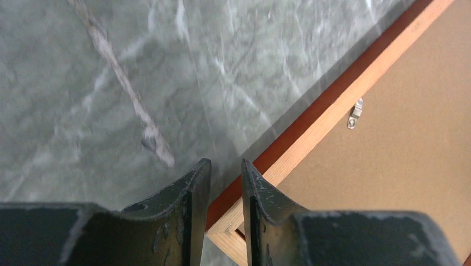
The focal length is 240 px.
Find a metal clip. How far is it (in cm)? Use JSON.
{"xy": [357, 111], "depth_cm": 18.2}
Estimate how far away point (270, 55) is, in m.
0.154
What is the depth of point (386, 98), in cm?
19.6
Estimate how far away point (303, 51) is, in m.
0.163
